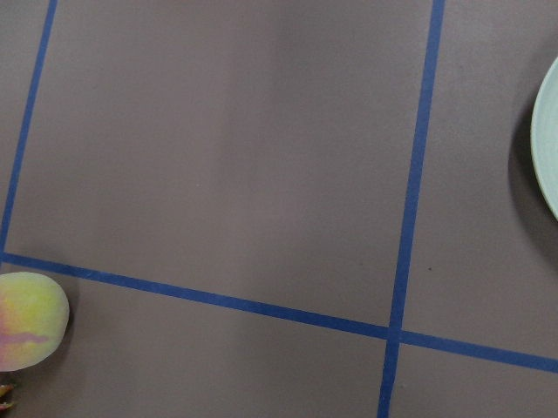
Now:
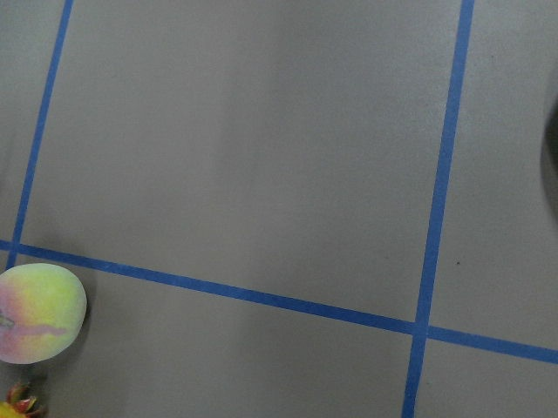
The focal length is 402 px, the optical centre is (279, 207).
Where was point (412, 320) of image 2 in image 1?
[386, 325]
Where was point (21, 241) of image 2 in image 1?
[5, 250]
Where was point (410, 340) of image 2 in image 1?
[384, 345]
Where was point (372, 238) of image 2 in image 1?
[347, 244]
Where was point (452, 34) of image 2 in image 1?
[422, 45]
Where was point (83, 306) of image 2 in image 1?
[65, 314]
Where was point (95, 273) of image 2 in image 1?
[77, 280]
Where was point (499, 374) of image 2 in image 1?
[469, 376]
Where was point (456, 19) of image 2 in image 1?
[426, 31]
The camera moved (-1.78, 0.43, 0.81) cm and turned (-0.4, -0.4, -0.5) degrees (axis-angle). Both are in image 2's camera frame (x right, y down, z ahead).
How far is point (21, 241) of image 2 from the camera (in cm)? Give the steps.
In image 1: (5, 250)
Lens distortion: small
Without the rotation = (5, 250) rotated by (0.4, 0.4, 0.5) degrees = (9, 245)
Shift in x = 9 - 21 = -12 px
Pixels from centre = 9 - 279 = -270 px
Depth = (focal length × move right - pixels from centre × move ahead) / shift = (402 × (-1.78) - (-270) × 0.81) / (-12) = (-715.56 - (-218.7)) / (-12) = -496.86 / (-12) = 41.4 cm
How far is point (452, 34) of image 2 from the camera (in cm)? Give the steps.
In image 1: (422, 45)
Lens distortion: small
Without the rotation = (422, 45) rotated by (0.4, 0.4, 0.5) degrees = (427, 43)
Shift in x = 427 - 452 = -25 px
Pixels from centre = 427 - 279 = 148 px
Depth = (focal length × move right - pixels from centre × move ahead) / shift = (402 × (-1.78) - 148 × 0.81) / (-25) = (-715.56 - 119.88) / (-25) = -835.44 / (-25) = 33.4 cm
